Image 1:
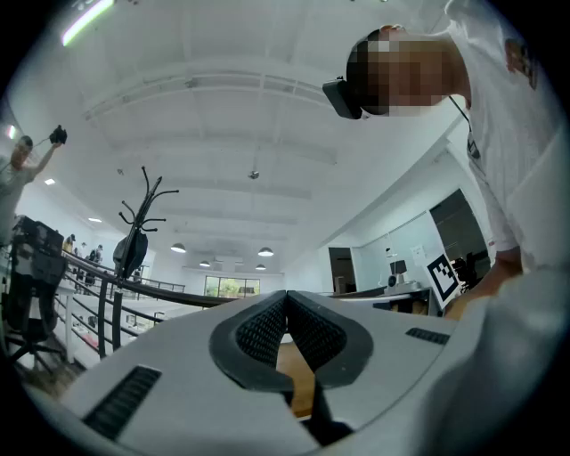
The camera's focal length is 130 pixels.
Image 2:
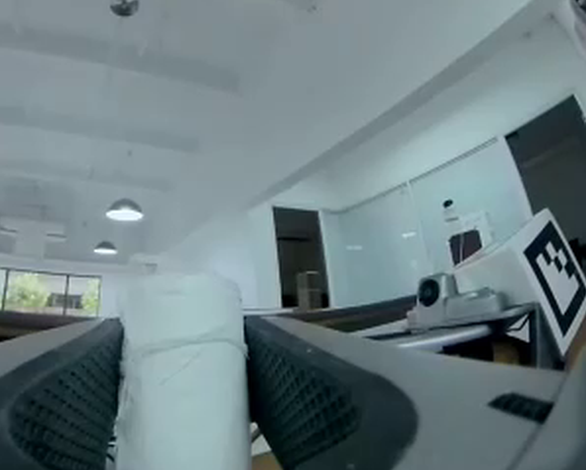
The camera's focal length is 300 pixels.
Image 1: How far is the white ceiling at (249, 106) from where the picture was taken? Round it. Around 6 feet
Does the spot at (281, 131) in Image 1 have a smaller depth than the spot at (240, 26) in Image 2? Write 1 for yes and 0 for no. 1
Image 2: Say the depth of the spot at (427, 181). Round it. Around 14 feet
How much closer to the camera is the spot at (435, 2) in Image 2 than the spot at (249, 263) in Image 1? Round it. 17 feet
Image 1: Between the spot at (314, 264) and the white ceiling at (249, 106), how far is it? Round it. Around 15 feet
